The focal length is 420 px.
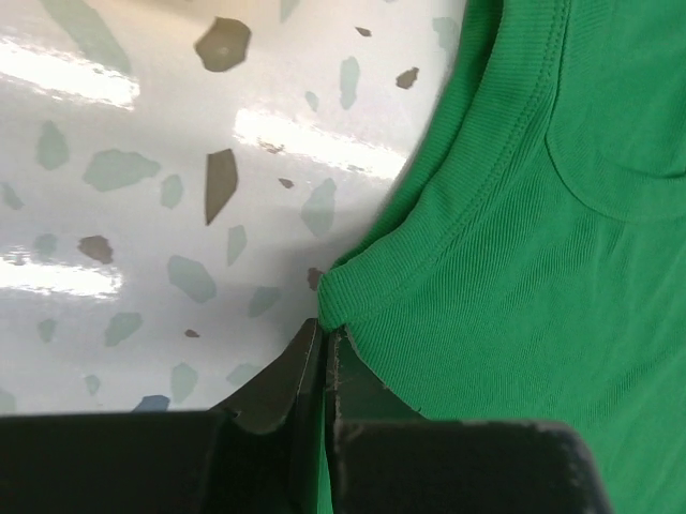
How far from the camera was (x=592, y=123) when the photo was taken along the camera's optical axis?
189 millimetres

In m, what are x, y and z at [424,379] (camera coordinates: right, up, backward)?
(0.036, -0.057, -0.200)

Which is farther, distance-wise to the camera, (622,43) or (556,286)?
(556,286)

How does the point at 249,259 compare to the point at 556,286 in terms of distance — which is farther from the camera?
the point at 556,286

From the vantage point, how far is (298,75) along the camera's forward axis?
0.145 metres

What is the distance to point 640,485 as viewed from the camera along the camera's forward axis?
285 millimetres

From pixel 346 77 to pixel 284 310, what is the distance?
0.091 meters

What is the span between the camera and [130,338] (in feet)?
0.489

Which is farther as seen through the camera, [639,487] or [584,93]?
[639,487]

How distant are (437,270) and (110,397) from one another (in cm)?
13.7

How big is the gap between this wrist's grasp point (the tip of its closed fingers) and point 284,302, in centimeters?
2.6

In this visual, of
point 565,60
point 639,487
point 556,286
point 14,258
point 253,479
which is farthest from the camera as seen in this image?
point 639,487

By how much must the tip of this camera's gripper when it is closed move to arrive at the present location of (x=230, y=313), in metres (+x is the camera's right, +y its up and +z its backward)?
(-0.037, 0.004, -0.011)

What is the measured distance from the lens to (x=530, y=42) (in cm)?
15.4

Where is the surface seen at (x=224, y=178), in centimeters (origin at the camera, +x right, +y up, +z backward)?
(-4.4, 2.9, -14.6)

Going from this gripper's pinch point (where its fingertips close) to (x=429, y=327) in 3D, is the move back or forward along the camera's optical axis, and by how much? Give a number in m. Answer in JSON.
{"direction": "forward", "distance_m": 0.042}

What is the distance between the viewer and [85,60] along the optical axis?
0.123 meters

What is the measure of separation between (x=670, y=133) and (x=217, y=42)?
216 mm

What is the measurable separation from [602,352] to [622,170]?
4.10 inches

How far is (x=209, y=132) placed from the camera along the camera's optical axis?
140mm

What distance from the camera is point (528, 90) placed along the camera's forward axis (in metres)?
0.158

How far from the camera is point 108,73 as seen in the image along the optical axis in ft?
0.414

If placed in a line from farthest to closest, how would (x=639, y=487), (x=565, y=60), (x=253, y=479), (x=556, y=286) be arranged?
(x=639, y=487) > (x=556, y=286) > (x=565, y=60) > (x=253, y=479)

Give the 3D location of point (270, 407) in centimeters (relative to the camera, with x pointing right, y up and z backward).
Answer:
(-1.4, -2.7, -7.6)

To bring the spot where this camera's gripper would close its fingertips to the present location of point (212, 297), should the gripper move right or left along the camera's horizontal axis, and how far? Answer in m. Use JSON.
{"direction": "left", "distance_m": 0.043}

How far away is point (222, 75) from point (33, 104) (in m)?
0.056

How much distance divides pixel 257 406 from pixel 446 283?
0.125 metres
